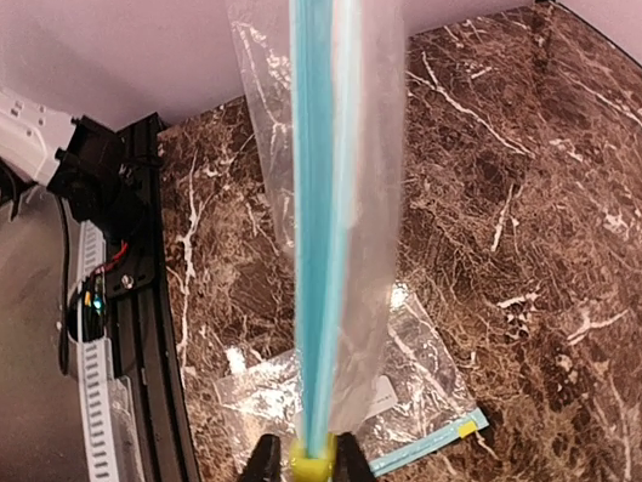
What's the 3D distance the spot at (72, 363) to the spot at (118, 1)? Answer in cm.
46 centimetres.
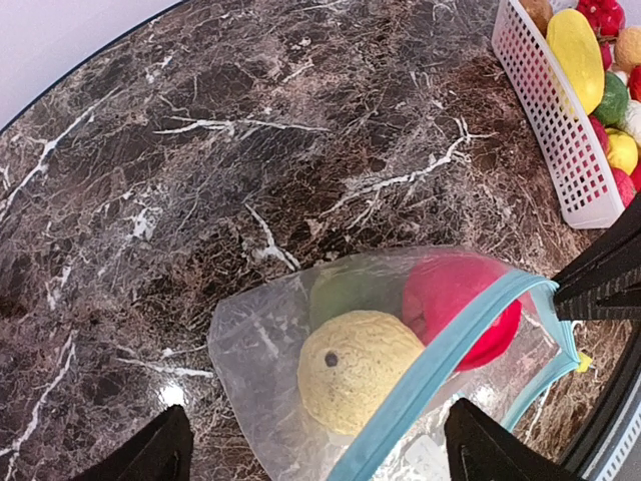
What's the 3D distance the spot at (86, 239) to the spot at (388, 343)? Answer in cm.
27 centimetres.
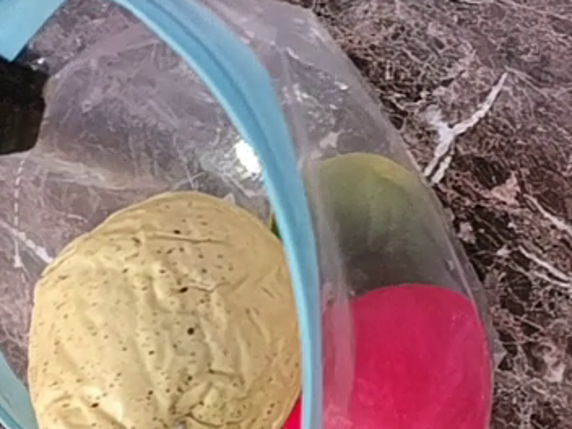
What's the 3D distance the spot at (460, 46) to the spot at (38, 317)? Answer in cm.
24 centimetres.
